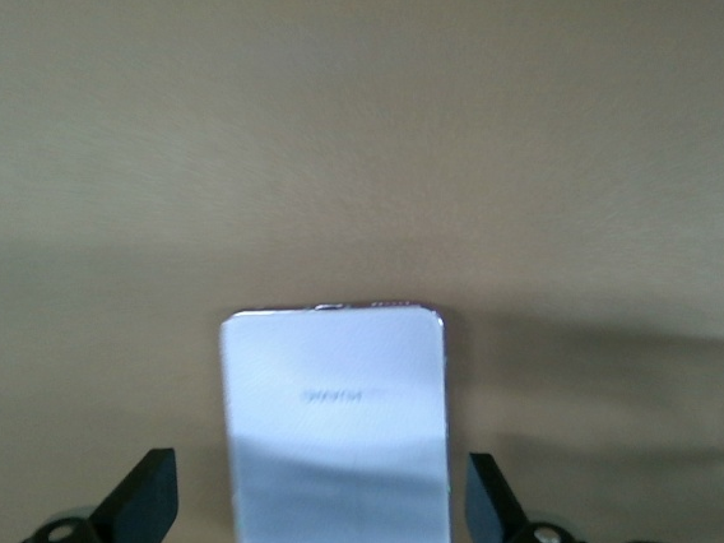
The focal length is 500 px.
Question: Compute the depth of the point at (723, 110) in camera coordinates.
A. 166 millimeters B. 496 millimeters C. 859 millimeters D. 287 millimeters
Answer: A

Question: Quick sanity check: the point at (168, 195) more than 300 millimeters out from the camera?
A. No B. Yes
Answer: A

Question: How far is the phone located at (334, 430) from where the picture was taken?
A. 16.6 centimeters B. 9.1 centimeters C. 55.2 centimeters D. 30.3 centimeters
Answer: A

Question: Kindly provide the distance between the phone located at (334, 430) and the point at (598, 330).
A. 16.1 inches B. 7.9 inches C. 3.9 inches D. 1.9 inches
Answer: C

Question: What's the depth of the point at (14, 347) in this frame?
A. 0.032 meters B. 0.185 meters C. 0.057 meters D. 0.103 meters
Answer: B

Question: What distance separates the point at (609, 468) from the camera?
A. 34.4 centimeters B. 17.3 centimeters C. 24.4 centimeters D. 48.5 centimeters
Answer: B

